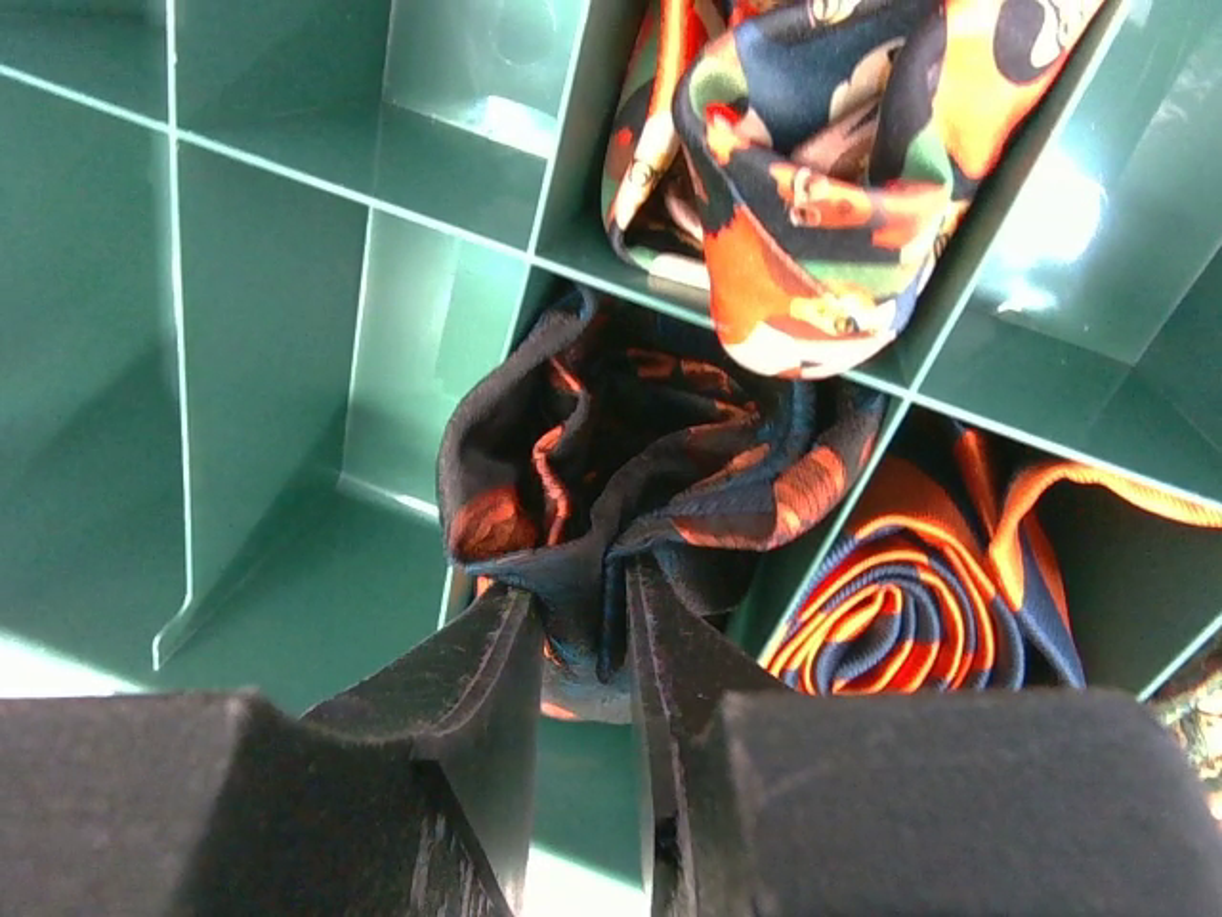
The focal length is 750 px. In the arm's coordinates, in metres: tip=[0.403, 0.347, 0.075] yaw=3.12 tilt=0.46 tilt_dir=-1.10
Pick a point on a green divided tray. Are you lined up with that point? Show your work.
Green divided tray: at (277, 239)
Where the gripper would land: (585, 561)
Gap right in the picture ~ -0.066 m
Gap up in the picture ~ 0.058 m
Picture right, in the arm's axes = (cos(yaw), sin(yaw)) = (cos(3.12), sin(3.12)) = (-1.000, 0.022)
Picture up, in the arm's axes = (-sin(yaw), cos(yaw)) = (-0.022, -1.000)
Move = gap right * picture right + gap up * picture up = -0.066 * (-1.000, 0.022) + 0.058 * (-0.022, -1.000) = (0.065, -0.059) m
New position = tip + move = (0.403, 0.347) + (0.065, -0.059) = (0.468, 0.288) m
Length of the move = sqrt(0.065**2 + (-0.059)**2) = 0.088 m
Lined up (within 0.02 m)? 0.088 >= 0.02, so no
